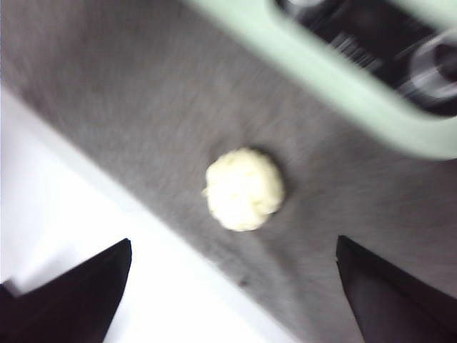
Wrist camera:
<question>the bun, width
Roughly is fine. Tell me briefly.</question>
<answer>Looks like 6 cm.</answer>
<question>Camera-wise, the table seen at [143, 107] or the bun, which is closer? Answer in a sentence.</question>
<answer>The bun is nearer.</answer>
